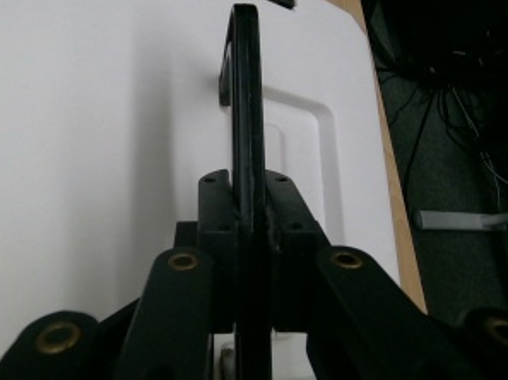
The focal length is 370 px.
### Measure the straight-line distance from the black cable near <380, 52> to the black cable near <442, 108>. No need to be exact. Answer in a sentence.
The straight-line distance between the black cable near <380, 52> and the black cable near <442, 108> is 369 millimeters.

